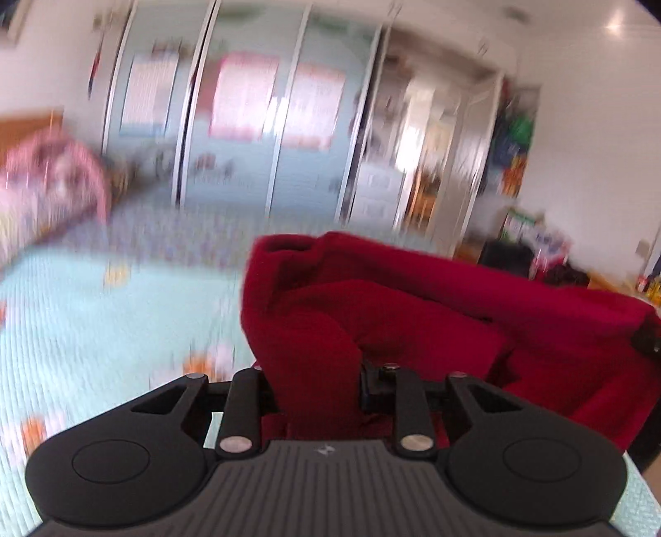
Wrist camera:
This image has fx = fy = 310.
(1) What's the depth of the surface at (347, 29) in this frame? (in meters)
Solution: 1.587 m, roughly.
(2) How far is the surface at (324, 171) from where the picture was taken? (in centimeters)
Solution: Close to 209.3 cm.
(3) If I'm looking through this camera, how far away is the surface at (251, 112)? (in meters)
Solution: The camera is 1.905 m from the surface at (251, 112).
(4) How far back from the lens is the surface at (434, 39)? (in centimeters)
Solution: About 174.6 cm from the camera.
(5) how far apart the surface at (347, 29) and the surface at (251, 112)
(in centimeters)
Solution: Around 91.5 cm.
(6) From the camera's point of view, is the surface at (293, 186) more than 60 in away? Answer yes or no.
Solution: yes
